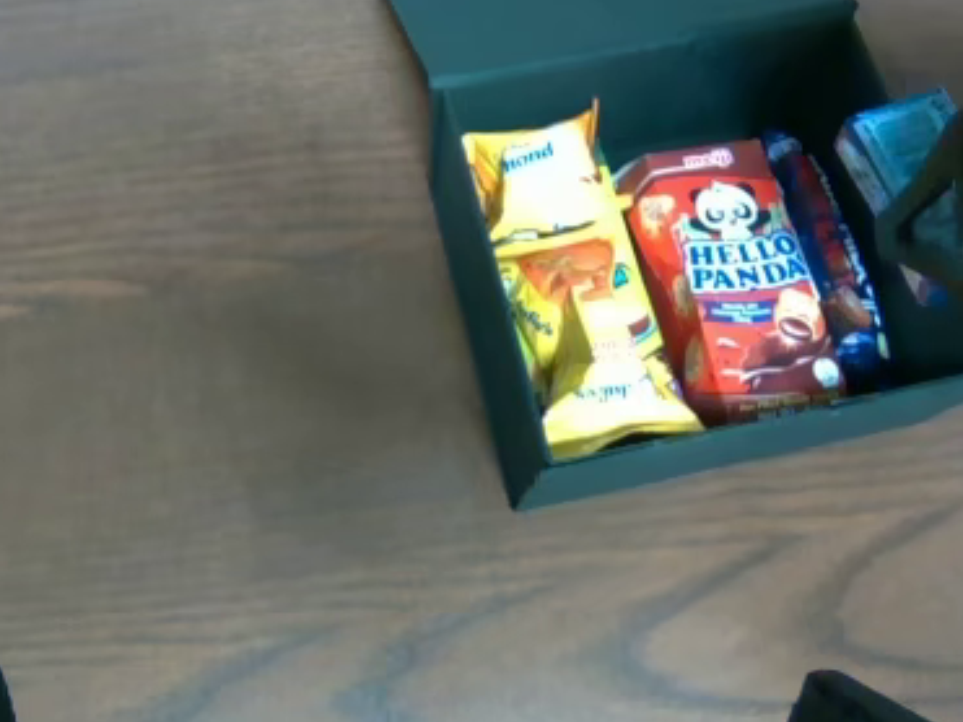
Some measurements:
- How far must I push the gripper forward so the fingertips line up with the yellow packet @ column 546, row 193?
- 30.9 cm
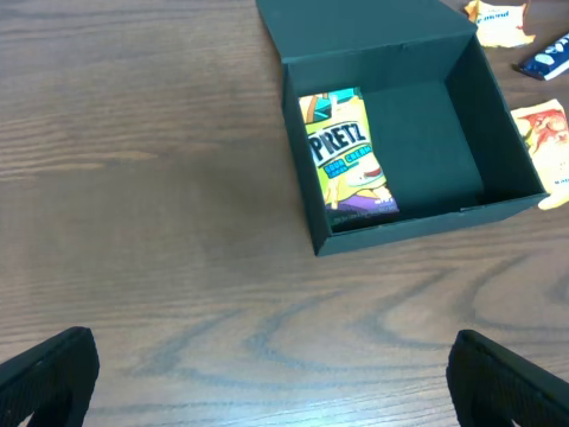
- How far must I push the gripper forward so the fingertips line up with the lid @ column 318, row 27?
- 38.3 cm
